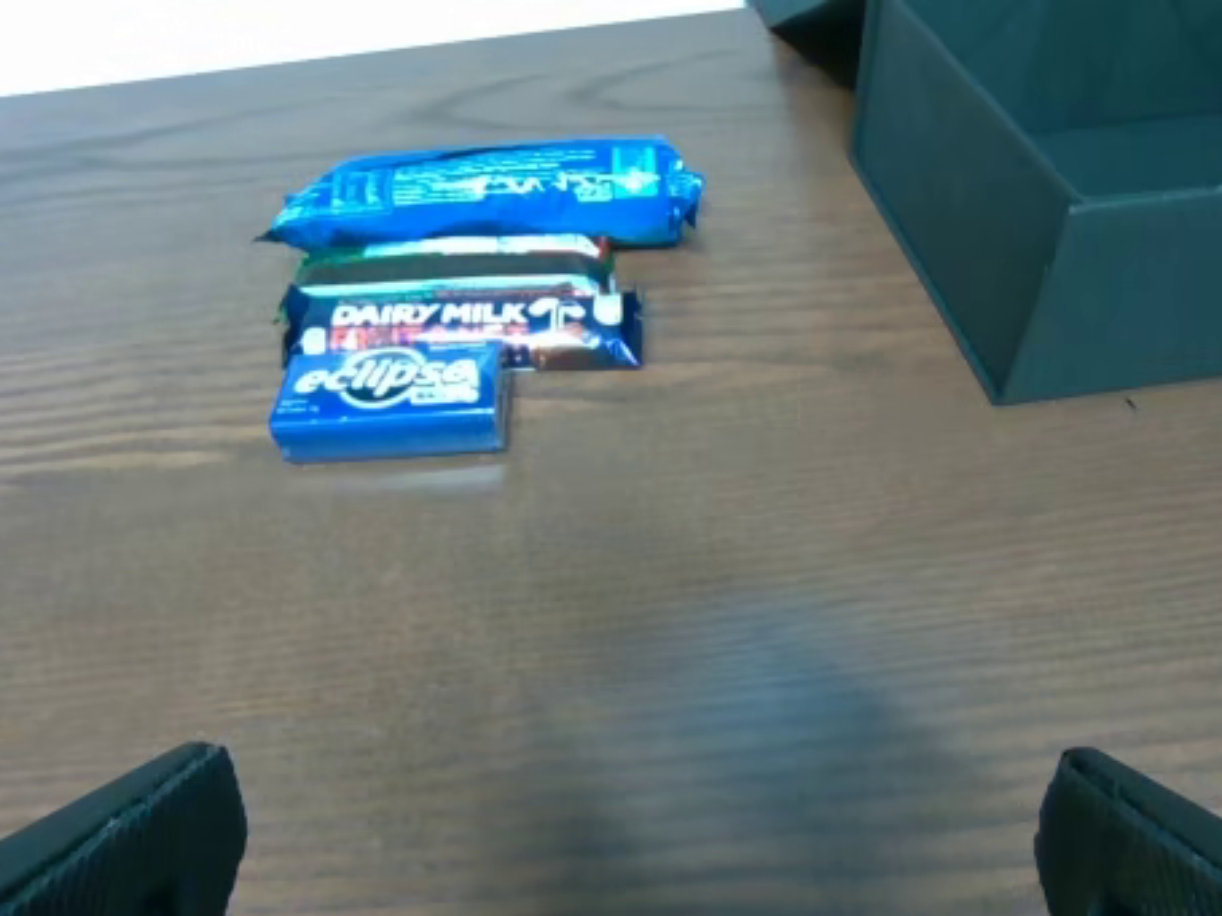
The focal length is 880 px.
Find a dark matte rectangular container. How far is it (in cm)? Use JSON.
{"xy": [1094, 151], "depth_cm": 40.7}
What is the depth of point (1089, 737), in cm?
22.6
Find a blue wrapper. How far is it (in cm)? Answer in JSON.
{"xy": [605, 186], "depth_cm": 35.2}
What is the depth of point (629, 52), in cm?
52.4
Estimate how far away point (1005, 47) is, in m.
0.388
